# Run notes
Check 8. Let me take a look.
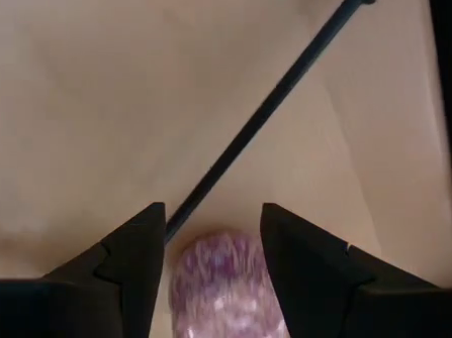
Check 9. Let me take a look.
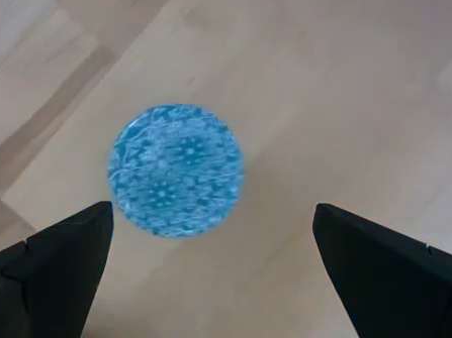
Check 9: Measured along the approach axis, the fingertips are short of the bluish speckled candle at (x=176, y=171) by 4.0 cm.
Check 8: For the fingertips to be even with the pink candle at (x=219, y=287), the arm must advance 2.1 cm.
